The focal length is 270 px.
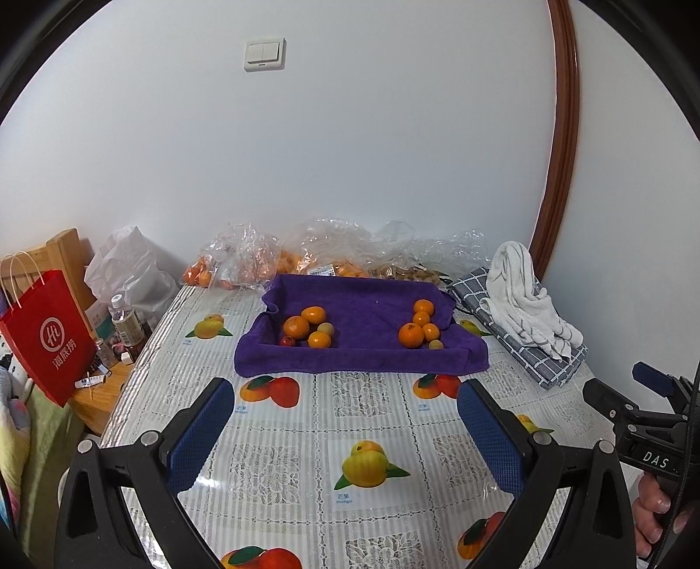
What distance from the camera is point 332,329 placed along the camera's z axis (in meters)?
0.43

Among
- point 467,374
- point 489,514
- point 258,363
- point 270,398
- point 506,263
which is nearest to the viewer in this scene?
point 489,514

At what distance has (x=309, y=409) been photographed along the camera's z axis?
32.9 cm

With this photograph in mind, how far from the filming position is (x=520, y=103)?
1.445 ft

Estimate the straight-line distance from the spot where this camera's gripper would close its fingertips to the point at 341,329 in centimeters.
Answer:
32.6

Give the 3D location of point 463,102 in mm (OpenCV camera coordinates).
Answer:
(278, -476, 457)

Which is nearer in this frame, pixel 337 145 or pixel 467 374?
pixel 467 374

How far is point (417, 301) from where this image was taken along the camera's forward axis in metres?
0.54

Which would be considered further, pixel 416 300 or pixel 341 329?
pixel 416 300

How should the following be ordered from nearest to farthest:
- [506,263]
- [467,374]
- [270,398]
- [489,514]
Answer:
1. [489,514]
2. [270,398]
3. [467,374]
4. [506,263]

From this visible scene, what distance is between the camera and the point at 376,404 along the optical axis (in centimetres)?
34.4

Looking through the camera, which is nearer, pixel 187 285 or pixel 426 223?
pixel 187 285

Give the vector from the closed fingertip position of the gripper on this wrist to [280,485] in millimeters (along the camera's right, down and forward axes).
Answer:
(-70, 160, 105)

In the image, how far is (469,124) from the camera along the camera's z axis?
0.49m

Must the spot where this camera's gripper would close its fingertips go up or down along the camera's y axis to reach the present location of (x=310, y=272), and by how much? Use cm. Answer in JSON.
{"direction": "up", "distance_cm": 10.2}

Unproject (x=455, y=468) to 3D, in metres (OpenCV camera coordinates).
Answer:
(0.131, 0.198, 0.261)

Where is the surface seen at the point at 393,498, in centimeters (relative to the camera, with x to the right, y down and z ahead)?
(5.1, 21.0, 23.2)

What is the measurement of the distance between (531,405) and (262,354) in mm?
426

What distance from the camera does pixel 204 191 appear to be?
1.780 feet

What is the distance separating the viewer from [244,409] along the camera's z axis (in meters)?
0.31

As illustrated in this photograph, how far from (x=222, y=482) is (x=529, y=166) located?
0.92 metres

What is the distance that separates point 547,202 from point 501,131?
25.5 centimetres

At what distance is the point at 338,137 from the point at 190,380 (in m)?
0.55

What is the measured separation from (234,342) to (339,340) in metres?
0.17

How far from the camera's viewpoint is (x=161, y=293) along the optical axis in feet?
1.85

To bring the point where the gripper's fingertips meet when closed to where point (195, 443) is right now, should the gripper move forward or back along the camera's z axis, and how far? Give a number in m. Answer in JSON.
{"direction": "back", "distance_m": 0.060}

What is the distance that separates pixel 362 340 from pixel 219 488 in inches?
12.14
